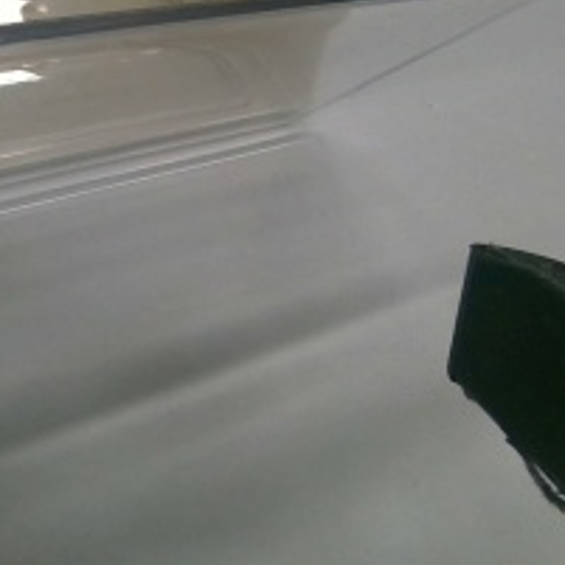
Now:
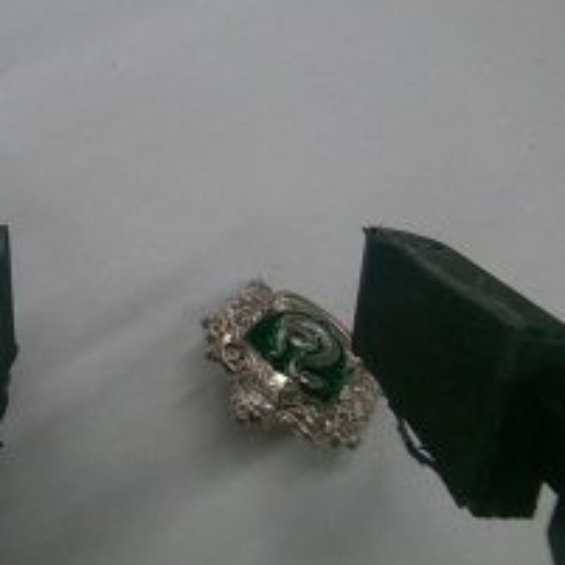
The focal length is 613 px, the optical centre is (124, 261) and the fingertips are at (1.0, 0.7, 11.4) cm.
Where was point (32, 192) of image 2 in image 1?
[385, 182]
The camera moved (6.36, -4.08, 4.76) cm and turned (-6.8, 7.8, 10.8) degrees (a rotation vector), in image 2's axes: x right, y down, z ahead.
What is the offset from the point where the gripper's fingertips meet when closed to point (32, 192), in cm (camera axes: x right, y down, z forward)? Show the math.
Same point in image 1: (385, 182)
Lens distortion: small
Without the rotation = (385, 182) rotated by (6.8, -7.8, -10.8) degrees = (272, 73)
Disparity in x = 272 - 32 = 240 px
Pixels from centre = 272 - 124 = 148 px
Depth = (focal length * move right - pixels from centre * move ahead) / disparity = (613 * 6.36 - 148 * 4.76) / 240 = (3898.68 - 704.48) / 240 = 3194.2 / 240 = 13.3 cm
Right of the camera = (x - centre x) * depth / focal length = (32 - 124) * 13.3 / 613 = -2.0 cm
Down from the camera = (y - centre y) * depth / focal length = (192 - 261) * 13.3 / 613 = -1.5 cm
Offset = (right, down, depth) - fingertips = (-2.0, -1.5, 13.3) - (1.0, 0.7, 11.4) = (-3.0, -2.2, 1.9) cm
Would the fingertips close on that exact spot? no
